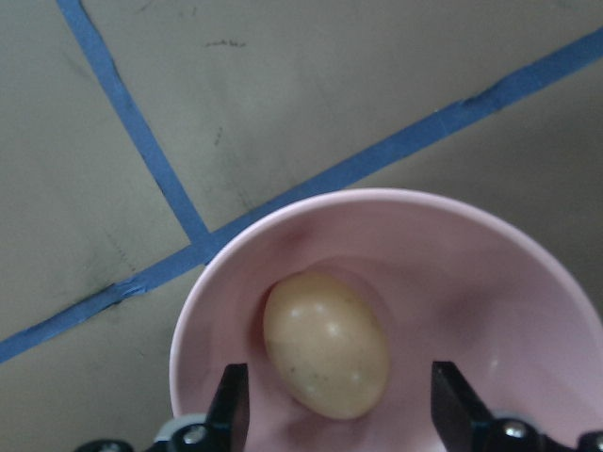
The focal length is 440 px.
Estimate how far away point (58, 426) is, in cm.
22.8
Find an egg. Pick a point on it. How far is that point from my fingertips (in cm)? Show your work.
Where the fingertips would meet: at (337, 384), depth ≈ 16.0 cm
Egg: at (325, 341), depth ≈ 15.7 cm
Forward = object depth − fingertip depth = 15.7 − 16.0 = -0.3 cm
Right of the fingertips ≈ -0.5 cm
Down from the fingertips ≈ -1.7 cm
Distance = √(forward² + right² + down²) = √((-0.3)² + (-0.5)² + (-1.7)²) = 1.8 cm
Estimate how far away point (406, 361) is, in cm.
18.0
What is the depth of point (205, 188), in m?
0.19
